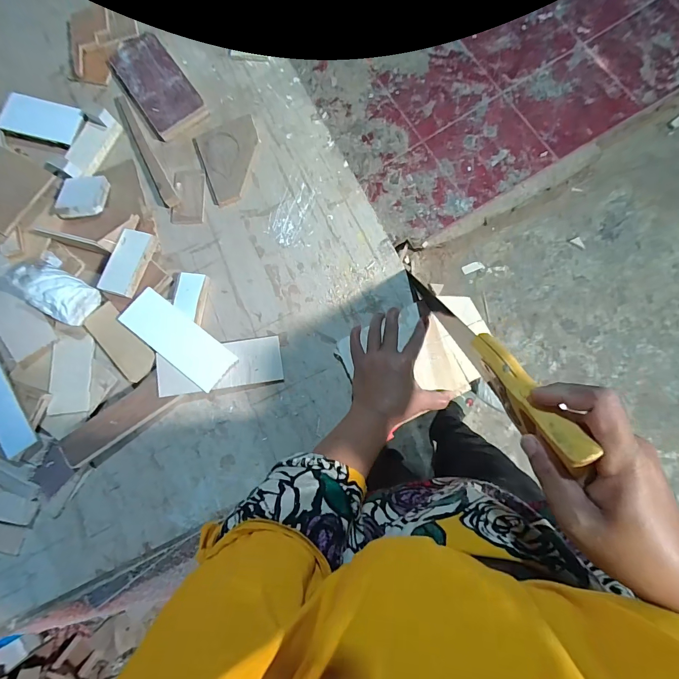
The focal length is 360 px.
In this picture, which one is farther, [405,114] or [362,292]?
[405,114]

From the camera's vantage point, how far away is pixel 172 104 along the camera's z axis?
1.941 ft

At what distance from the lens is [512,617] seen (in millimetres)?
182

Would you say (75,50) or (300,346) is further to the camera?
(75,50)

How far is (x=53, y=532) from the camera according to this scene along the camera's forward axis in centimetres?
50.6

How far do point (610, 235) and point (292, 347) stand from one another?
1181 millimetres

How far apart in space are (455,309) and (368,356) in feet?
0.469

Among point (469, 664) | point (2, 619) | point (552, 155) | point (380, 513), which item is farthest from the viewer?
point (552, 155)

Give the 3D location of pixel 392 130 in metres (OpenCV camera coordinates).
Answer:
(0.176, -0.691, 1.192)

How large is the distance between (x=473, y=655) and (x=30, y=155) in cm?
86.4

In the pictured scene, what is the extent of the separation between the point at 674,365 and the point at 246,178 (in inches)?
52.00

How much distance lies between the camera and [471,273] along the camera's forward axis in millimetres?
1207

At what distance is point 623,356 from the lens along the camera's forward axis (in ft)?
3.622

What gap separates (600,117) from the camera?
3.583 ft

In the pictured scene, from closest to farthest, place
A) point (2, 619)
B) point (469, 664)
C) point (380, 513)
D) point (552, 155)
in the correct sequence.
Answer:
point (469, 664)
point (380, 513)
point (2, 619)
point (552, 155)

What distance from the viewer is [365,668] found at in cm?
16.3

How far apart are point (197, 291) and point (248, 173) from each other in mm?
207

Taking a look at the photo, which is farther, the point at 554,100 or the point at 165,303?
the point at 554,100

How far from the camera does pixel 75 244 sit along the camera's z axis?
1.865 ft

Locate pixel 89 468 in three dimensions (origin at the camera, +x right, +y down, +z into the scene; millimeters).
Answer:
(-357, 184, 515)

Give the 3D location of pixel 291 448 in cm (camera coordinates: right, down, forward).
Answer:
(-6.7, 15.2, 50.3)

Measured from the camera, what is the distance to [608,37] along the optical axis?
44.42 inches

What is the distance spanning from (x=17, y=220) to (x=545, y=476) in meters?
0.776
